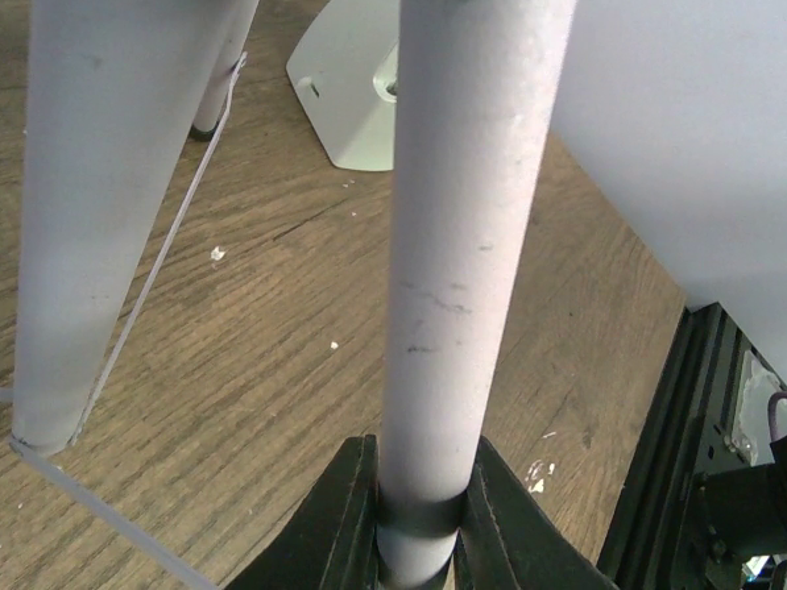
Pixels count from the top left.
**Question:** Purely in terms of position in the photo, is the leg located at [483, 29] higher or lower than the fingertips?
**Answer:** Higher

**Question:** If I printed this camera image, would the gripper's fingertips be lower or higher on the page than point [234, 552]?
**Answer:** Higher

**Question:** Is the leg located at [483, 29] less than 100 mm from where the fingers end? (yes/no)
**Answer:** Yes

